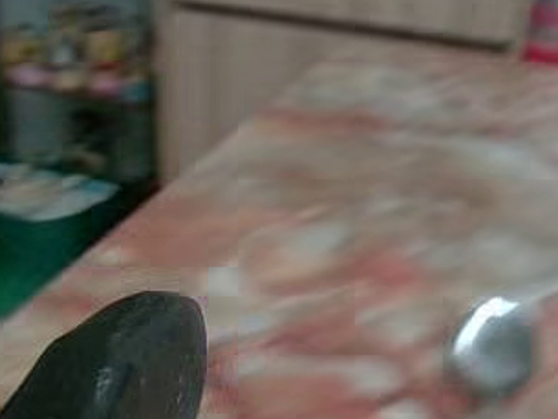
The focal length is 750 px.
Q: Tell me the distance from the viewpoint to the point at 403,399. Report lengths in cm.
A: 30.0 cm
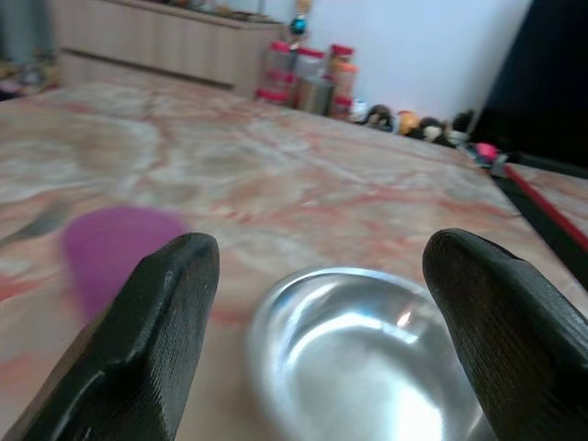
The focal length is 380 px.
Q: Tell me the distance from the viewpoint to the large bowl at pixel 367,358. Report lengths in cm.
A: 27.6 cm
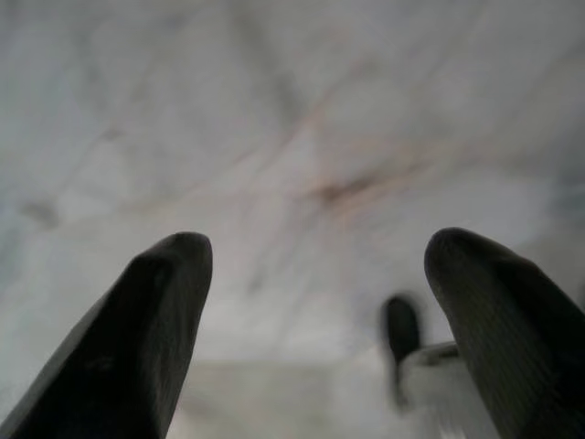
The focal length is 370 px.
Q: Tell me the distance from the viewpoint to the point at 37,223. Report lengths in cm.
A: 83.8 cm
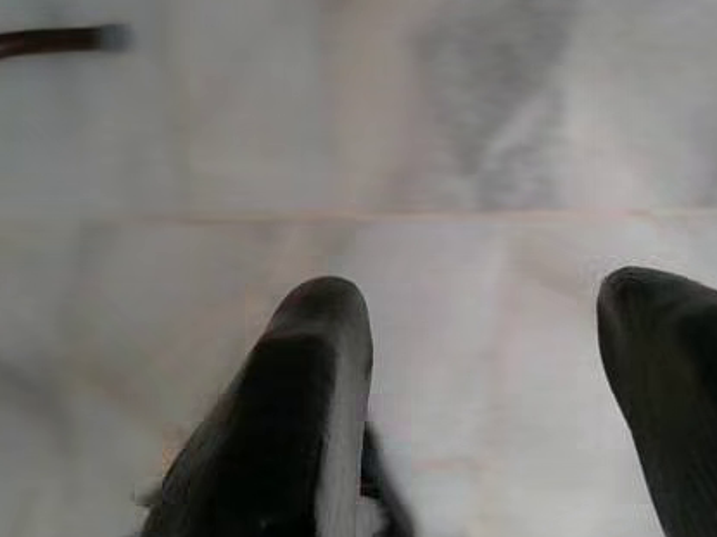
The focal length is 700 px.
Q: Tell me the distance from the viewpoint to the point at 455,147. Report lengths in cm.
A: 66.9 cm
